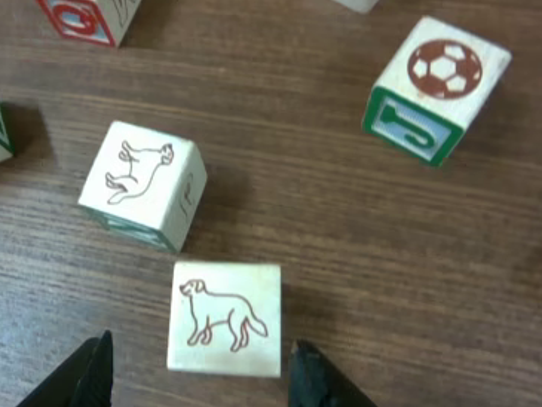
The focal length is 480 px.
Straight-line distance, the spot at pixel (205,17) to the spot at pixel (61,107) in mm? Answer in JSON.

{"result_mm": 72}

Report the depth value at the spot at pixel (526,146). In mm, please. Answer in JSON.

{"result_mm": 181}

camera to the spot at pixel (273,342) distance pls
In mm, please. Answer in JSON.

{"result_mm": 131}

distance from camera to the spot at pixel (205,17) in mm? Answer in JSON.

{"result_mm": 201}

